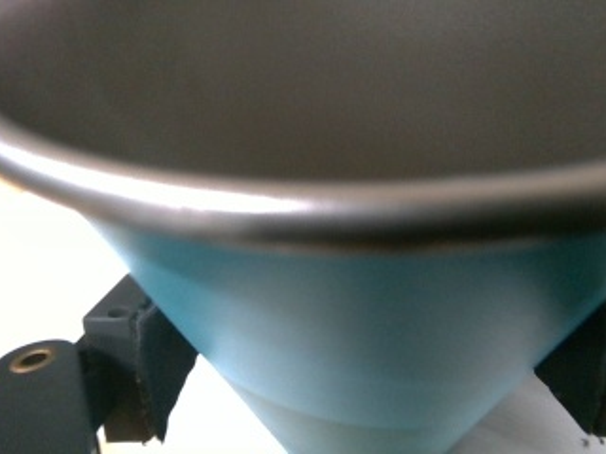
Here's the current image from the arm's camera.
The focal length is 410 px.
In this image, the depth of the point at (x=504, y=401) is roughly 0.135m.
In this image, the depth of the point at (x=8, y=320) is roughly 0.178m.
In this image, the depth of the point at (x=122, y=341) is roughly 0.068m.
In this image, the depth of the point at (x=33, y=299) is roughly 0.184m.
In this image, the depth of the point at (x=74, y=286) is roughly 0.188m.
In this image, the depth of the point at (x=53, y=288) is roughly 0.187m.
